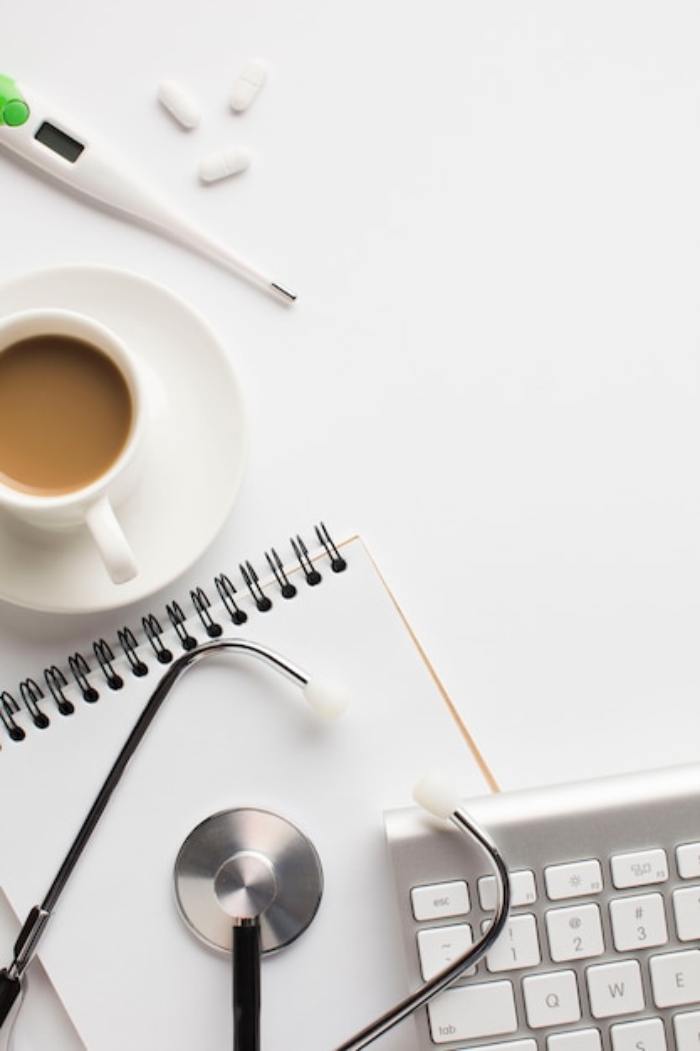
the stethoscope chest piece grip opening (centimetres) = 4.4
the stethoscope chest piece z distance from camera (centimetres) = 52.3
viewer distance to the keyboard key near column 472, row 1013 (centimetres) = 50.0
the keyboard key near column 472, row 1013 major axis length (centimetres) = 2.5
